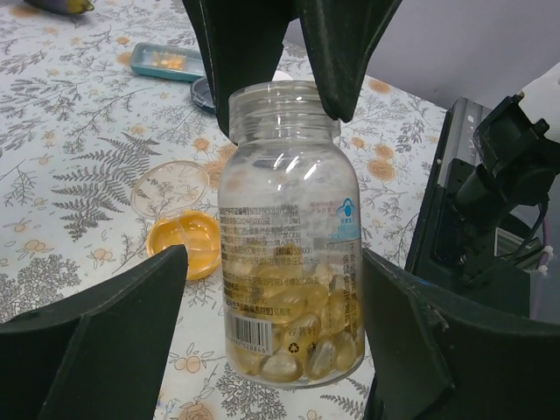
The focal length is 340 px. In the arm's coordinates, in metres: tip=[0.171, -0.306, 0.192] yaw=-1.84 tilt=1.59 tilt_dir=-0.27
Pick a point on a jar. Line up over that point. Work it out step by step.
Jar: pixel (290, 238)
Spot straight below the gripper: (270, 254)
Gap right in the picture ~ -0.004 m
Gap up in the picture ~ -0.025 m, ignoring height (the point only appears above the landing spot because of the viewpoint)
Picture right, in the arm's axes = (cos(yaw), sin(yaw)) = (cos(-1.84), sin(-1.84)) = (-0.266, -0.964)
Picture up, in the arm's axes = (-sin(yaw), cos(yaw)) = (0.964, -0.266)
Move = gap right * picture right + gap up * picture up = -0.004 * (-0.266, -0.964) + (-0.025) * (0.964, -0.266) = (-0.023, 0.011) m
Goal = tip + move = (0.171, -0.306) + (-0.023, 0.011) = (0.148, -0.295) m
Length of the move = sqrt((-0.023)**2 + 0.011**2) = 0.025 m
Lined up before the move (within 0.02 m)? 0.025 >= 0.02, so no
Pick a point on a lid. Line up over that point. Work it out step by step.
Lid: pixel (171, 187)
Spot straight below the gripper: (270, 254)
Gap right in the picture ~ -0.082 m
Gap up in the picture ~ 0.185 m
Picture right, in the arm's axes = (cos(yaw), sin(yaw)) = (cos(-1.84), sin(-1.84)) = (-0.266, -0.964)
Picture up, in the arm's axes = (-sin(yaw), cos(yaw)) = (0.964, -0.266)
Move = gap right * picture right + gap up * picture up = -0.082 * (-0.266, -0.964) + 0.185 * (0.964, -0.266) = (0.200, 0.030) m
Goal = tip + move = (0.171, -0.306) + (0.200, 0.030) = (0.371, -0.276) m
Length of the move = sqrt(0.200**2 + 0.030**2) = 0.202 m
Lined up before the move (within 0.02 m)? 0.202 >= 0.02, so no
